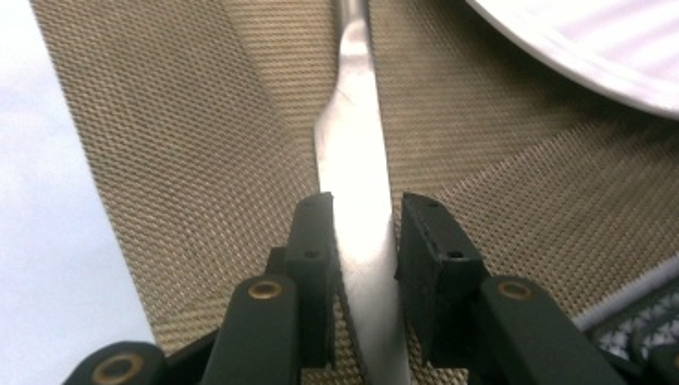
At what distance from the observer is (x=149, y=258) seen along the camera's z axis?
0.10m

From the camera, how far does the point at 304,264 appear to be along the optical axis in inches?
2.82

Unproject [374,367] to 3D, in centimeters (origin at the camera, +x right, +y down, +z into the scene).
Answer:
(0.8, 3.8, 8.6)

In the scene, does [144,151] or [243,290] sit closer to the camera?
[243,290]

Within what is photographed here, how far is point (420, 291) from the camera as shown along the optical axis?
81mm

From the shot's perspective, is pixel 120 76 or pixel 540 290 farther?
pixel 120 76

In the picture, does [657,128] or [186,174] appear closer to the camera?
[186,174]

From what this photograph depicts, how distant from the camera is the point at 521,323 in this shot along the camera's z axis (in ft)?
0.20

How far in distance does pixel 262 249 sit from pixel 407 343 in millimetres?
46

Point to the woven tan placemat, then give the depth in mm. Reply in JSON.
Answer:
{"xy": [218, 120], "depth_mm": 120}

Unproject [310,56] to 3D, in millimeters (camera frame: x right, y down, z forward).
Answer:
(-10, -44, 131)

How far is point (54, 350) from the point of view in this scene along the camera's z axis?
0.312 ft

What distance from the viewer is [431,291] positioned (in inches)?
2.96

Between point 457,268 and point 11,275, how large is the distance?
0.11 m

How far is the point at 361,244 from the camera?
0.09 meters

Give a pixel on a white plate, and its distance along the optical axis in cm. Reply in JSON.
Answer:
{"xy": [604, 37], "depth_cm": 14.1}

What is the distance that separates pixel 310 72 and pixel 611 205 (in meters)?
0.11

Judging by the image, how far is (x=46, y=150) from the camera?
0.361 ft

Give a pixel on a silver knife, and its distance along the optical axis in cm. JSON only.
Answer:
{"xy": [357, 175], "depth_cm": 10.0}

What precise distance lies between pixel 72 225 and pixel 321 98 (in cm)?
8.0
